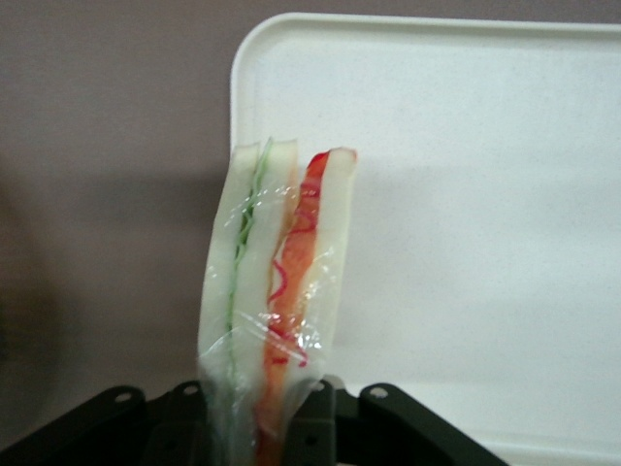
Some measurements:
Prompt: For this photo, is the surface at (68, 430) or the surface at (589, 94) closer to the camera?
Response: surface at (68, 430)

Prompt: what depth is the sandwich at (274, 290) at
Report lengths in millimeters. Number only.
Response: 119

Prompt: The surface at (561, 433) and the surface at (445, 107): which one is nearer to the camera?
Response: surface at (445, 107)

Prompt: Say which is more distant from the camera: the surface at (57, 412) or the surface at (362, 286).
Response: surface at (57, 412)

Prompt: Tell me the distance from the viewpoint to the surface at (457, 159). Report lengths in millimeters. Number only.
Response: 217

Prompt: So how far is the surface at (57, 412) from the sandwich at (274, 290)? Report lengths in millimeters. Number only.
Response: 269

